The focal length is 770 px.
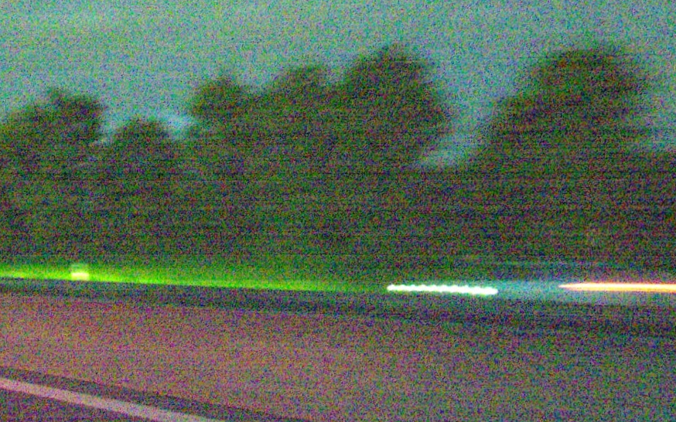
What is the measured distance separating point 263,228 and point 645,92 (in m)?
16.0

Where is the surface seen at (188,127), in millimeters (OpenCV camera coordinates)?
(-7390, -4040, 37694)

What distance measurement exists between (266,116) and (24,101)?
60.8ft

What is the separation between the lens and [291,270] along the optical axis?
3401cm

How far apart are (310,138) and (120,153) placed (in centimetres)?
1252

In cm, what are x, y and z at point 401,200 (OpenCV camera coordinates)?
(241, -39, 3230)

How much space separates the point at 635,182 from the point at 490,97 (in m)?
5.71

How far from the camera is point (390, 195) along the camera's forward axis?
32552 millimetres

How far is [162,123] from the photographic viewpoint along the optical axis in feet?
138

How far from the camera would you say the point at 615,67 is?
94.0ft

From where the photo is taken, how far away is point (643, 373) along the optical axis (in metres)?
5.05

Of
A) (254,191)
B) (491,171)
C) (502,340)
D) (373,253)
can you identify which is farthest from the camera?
(254,191)

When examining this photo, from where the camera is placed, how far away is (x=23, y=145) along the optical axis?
4391 cm

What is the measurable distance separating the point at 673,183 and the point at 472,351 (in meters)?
24.0

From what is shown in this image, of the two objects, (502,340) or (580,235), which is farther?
(580,235)

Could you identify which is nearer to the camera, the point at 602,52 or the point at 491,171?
the point at 602,52

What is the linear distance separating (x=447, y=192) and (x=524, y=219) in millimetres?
3646

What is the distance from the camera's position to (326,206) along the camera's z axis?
3435 cm

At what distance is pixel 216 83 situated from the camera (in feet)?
125

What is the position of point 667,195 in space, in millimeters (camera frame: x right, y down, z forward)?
(10432, -468, 27691)

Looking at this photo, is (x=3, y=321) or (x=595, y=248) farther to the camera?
(x=595, y=248)

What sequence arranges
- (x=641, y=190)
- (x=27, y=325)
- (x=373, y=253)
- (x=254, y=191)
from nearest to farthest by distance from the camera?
(x=27, y=325) → (x=641, y=190) → (x=373, y=253) → (x=254, y=191)

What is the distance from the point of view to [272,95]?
120ft
